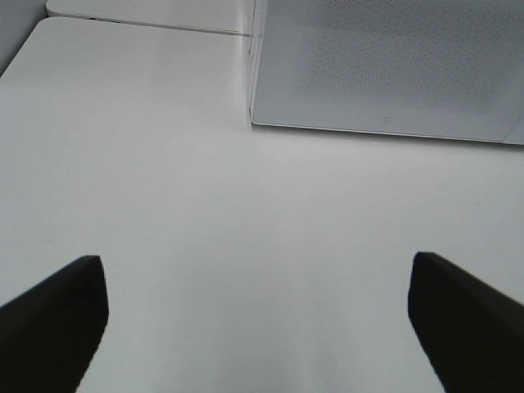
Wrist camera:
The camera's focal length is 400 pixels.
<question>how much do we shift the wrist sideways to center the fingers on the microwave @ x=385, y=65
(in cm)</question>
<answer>right: 14.5 cm</answer>
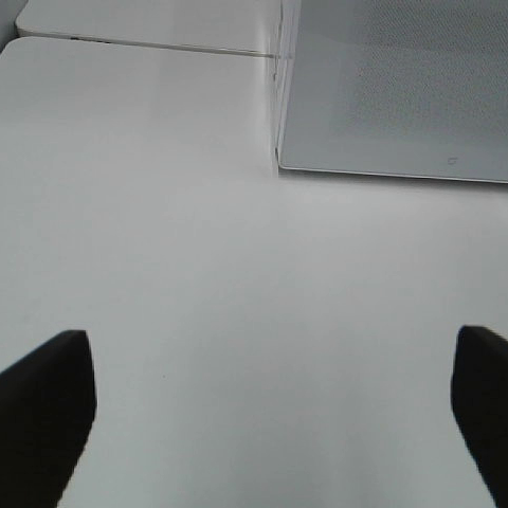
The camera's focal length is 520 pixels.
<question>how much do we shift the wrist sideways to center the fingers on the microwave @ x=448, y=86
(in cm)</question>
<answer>right: 14.2 cm</answer>
